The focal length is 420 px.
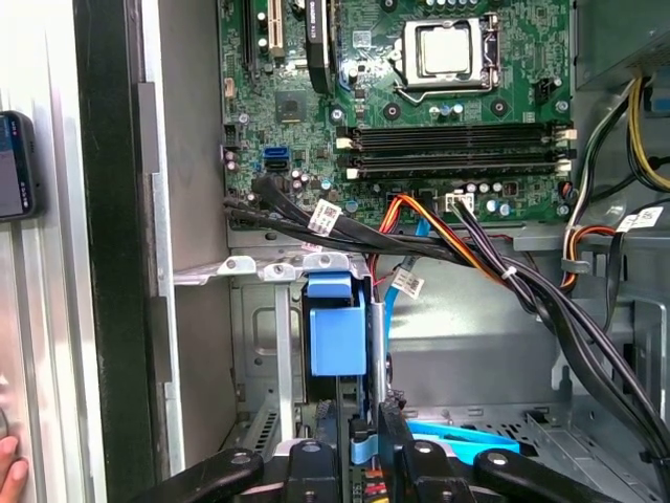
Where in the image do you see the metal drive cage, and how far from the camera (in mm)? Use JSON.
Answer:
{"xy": [277, 270], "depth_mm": 158}

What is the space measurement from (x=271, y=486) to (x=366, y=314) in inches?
3.24

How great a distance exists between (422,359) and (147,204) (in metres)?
0.238

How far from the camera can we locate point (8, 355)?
327 millimetres

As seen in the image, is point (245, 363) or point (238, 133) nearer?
point (238, 133)

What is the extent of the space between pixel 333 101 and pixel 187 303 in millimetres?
169

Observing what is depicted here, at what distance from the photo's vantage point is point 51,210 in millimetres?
319

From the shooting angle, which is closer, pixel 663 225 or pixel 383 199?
pixel 663 225

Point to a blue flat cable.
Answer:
[460,436]

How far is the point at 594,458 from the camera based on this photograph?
0.257 metres

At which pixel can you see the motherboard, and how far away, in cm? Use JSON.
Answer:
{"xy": [418, 126], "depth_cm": 28.8}

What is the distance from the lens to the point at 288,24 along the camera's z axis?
286 millimetres

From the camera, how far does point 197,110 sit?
0.241m

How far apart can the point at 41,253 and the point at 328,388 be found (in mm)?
284

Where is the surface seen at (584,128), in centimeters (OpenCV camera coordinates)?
(18.0, -9.2, 29.5)

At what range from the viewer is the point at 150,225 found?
0.146m

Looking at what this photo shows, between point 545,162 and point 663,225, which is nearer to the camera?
point 663,225

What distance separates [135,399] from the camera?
145mm

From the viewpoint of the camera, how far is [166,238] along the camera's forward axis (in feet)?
0.487

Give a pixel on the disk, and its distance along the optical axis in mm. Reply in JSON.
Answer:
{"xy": [337, 334], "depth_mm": 158}

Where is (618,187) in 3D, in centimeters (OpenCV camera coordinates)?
(20.3, -4.9, 29.4)
